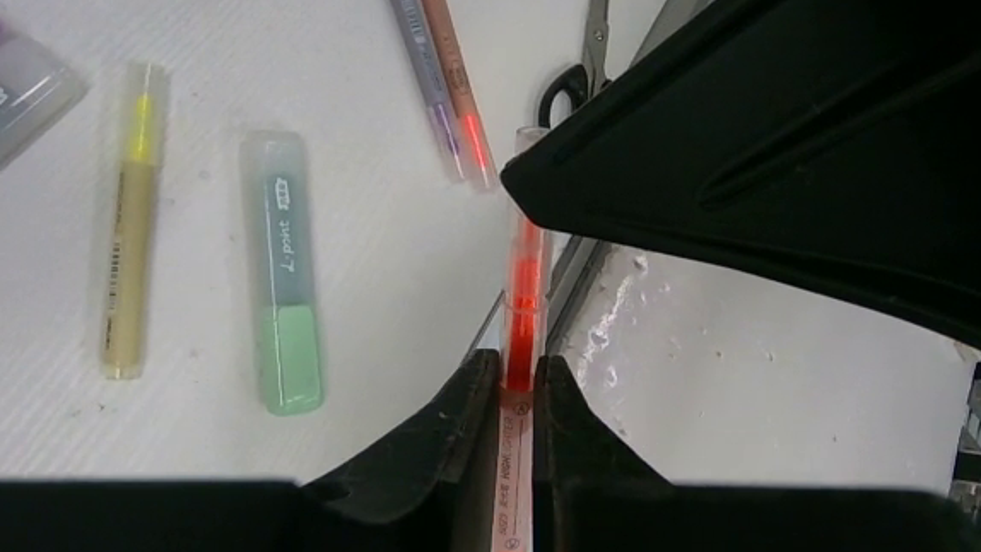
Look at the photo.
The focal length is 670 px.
The real-world distance between the yellow marker at [146, 91] and the green marker at [276, 164] is approximately 52 mm.
The real width of the green marker at [276, 164] is roughly 22 mm.
From the lens, the green marker at [276, 164] is about 274 mm away.
Measured end to end, the green marker at [276, 164] is approximately 117 mm.
